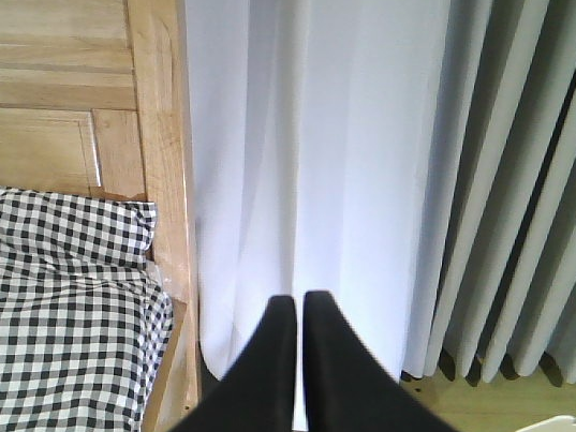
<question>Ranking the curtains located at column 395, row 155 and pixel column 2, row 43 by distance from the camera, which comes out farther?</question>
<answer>curtains located at column 395, row 155</answer>
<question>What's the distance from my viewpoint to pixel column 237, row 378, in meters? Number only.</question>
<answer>0.084</answer>
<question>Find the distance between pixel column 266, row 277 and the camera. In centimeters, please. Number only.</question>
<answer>97.5</answer>
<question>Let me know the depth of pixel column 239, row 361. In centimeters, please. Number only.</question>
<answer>9.0</answer>
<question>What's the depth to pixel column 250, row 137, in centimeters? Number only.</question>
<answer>90.7</answer>
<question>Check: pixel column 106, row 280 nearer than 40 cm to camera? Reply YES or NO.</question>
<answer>NO</answer>
